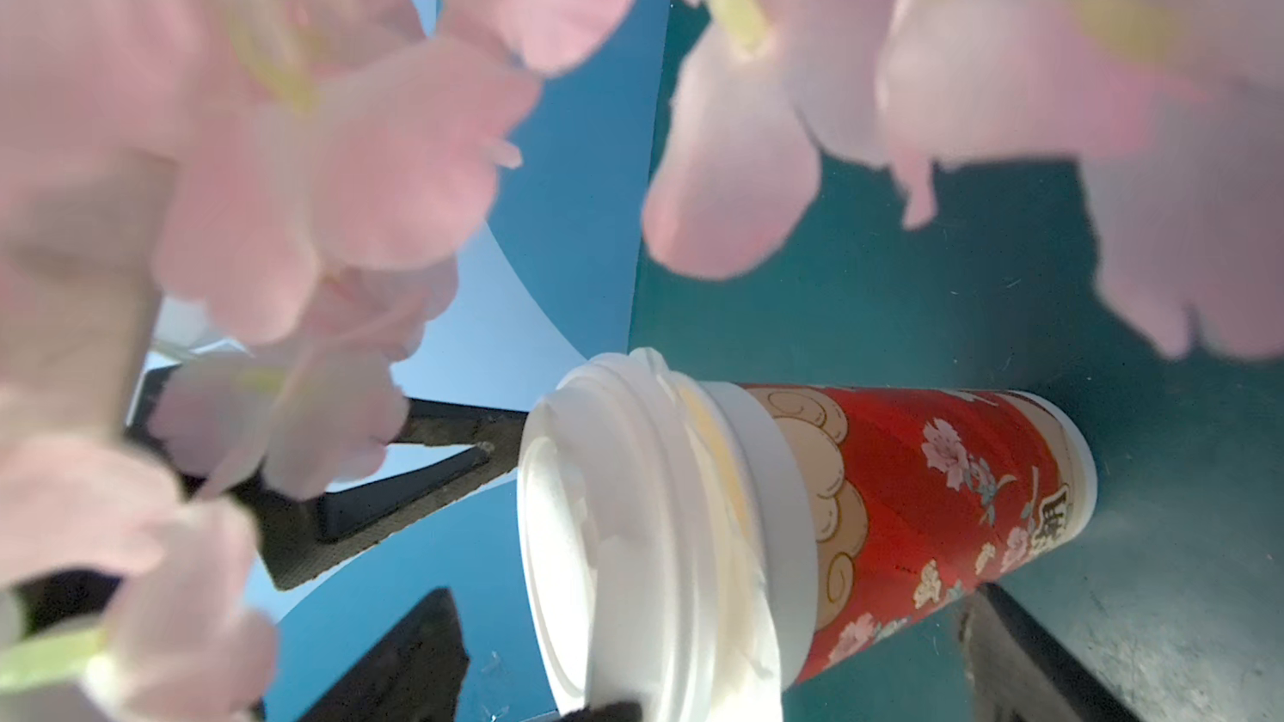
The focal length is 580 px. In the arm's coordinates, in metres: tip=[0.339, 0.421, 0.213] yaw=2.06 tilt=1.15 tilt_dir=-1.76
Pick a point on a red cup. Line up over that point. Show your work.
Red cup: pixel (928, 511)
Spot straight below the gripper: (1208, 527)
Error right in the picture ≈ -0.026 m
Error up in the picture ≈ 0.009 m
Picture right, in the arm's axes = (cos(yaw), sin(yaw)) = (cos(2.06), sin(2.06)) = (-0.470, 0.883)
Picture up, in the arm's axes = (-sin(yaw), cos(yaw)) = (-0.883, -0.470)
Move = error right × picture right + error up × picture up = -0.026 × (-0.470, 0.883) + 0.009 × (-0.883, -0.470) = (0.004, -0.027) m
Goal = tip + move = (0.339, 0.421) + (0.004, -0.027) = (0.343, 0.394) m
Distance to move = √(0.004² + (-0.027)²) = 0.027 m
Already lined up (within 0.02 m)? 0.027 ≥ 0.02, so no
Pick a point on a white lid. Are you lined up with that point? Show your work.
White lid: pixel (585, 529)
Spot straight below the gripper: (1208, 527)
Error right in the picture ≈ -0.038 m
Error up in the picture ≈ 0.011 m
Picture right, in the arm's axes = (cos(yaw), sin(yaw)) = (cos(2.06), sin(2.06)) = (-0.470, 0.883)
Picture up, in the arm's axes = (-sin(yaw), cos(yaw)) = (-0.883, -0.470)
Move = error right × picture right + error up × picture up = -0.038 × (-0.470, 0.883) + 0.011 × (-0.883, -0.470) = (0.008, -0.039) m
Goal = tip + move = (0.339, 0.421) + (0.008, -0.039) = (0.347, 0.382) m
Distance to move = √(0.008² + (-0.039)²) = 0.040 m
Lined up (within 0.02 m)? 0.040 ≥ 0.02, so no
